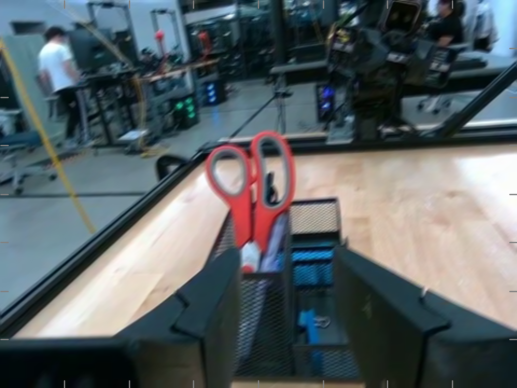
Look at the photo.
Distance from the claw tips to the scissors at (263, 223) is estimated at seven inches.
